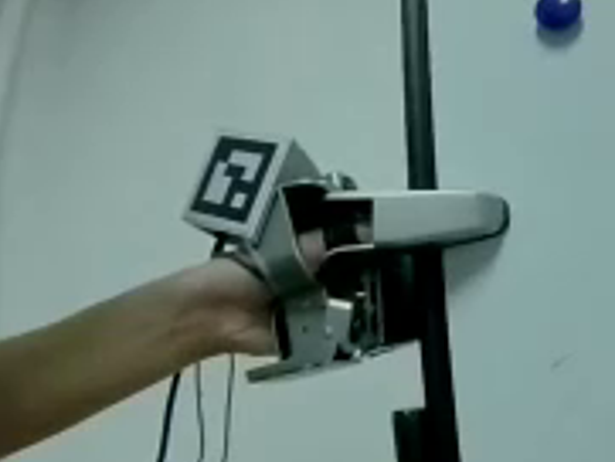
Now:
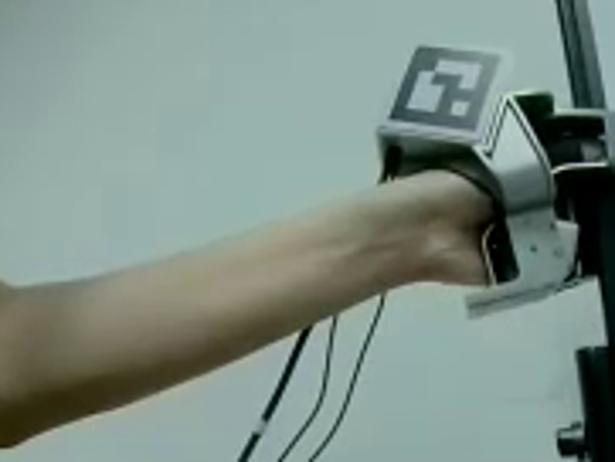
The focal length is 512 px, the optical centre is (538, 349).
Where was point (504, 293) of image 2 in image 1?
moved
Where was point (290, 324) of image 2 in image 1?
moved
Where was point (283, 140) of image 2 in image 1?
[392, 136]
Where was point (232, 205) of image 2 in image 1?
hidden
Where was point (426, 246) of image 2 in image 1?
moved
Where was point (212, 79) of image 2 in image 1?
[318, 72]
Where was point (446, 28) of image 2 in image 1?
hidden
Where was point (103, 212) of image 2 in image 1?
hidden
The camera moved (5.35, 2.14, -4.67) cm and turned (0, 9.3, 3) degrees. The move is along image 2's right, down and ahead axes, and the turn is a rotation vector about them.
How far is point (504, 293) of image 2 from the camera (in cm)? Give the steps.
In image 1: it moved, so can't triangulate
Estimated depth ≈ 26.8 cm
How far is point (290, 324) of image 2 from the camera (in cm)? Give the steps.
In image 1: it moved, so can't triangulate
Estimated depth ≈ 25.5 cm
